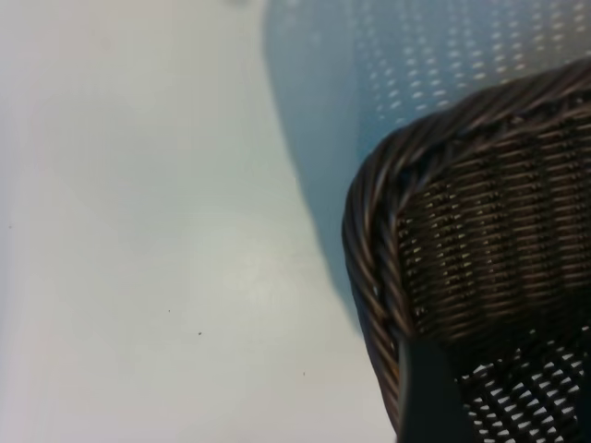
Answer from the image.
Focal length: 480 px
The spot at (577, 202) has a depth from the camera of 9.4 inches.
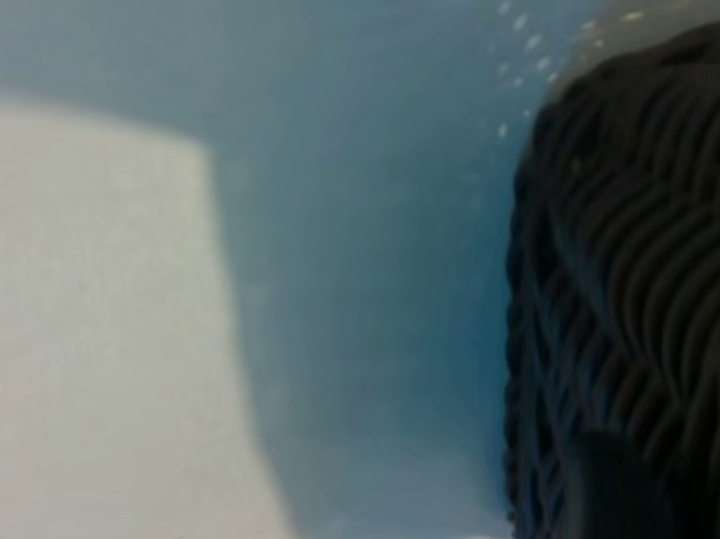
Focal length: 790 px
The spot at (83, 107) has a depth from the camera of 4.0 inches.
